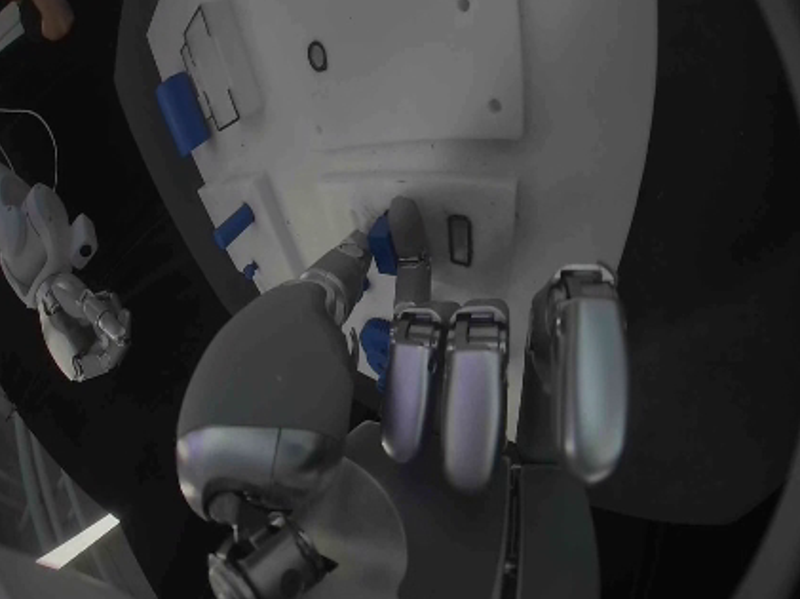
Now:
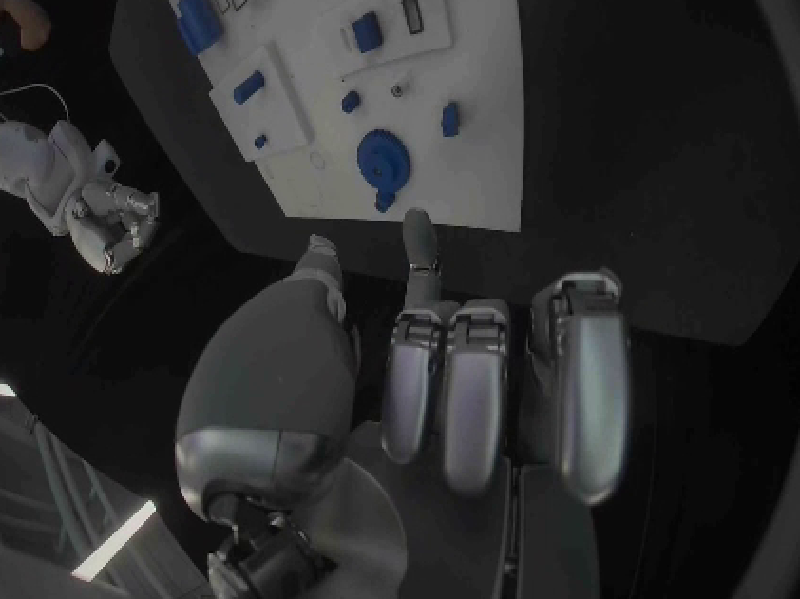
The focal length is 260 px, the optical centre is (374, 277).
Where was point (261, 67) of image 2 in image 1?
[251, 203]
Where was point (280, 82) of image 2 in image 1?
[273, 231]
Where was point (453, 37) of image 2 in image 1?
[509, 277]
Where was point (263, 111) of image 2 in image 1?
[254, 242]
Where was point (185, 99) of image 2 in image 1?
[179, 174]
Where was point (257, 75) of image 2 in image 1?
[247, 209]
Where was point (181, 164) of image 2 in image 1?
[177, 224]
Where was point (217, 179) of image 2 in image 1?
[211, 258]
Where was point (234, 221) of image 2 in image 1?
[228, 298]
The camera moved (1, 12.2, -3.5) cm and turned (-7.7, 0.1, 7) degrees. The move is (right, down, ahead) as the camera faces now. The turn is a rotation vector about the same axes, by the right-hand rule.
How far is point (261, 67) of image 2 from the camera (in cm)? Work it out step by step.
Same point in image 1: (251, 203)
Lens distortion: too large to triangulate
Depth: about 23.8 cm
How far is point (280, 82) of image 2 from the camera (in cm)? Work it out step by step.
Same point in image 1: (273, 231)
Lens distortion: too large to triangulate
Depth: about 24.6 cm
